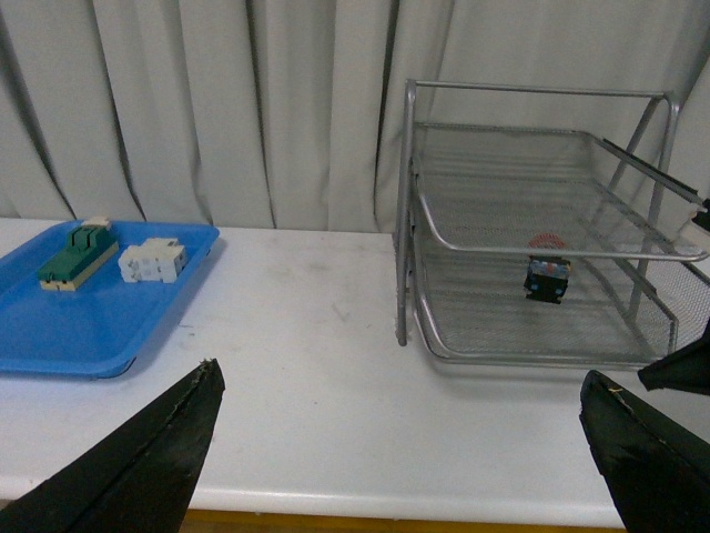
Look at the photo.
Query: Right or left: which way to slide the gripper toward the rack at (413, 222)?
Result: right
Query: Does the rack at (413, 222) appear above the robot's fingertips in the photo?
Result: yes
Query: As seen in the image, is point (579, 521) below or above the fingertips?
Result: below
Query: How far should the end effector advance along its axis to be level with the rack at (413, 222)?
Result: 364 mm
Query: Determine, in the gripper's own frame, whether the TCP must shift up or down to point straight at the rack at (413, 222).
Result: down
